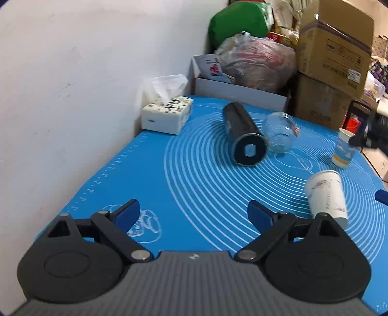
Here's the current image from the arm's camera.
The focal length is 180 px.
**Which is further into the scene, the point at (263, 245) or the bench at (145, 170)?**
The bench at (145, 170).

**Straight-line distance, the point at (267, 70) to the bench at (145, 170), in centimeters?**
62.0 cm.

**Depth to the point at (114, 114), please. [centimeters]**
31.2 cm.

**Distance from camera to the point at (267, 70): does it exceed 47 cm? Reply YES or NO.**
YES.

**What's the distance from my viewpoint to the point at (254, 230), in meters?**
0.211 m.

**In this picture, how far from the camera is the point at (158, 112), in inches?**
14.6 in.

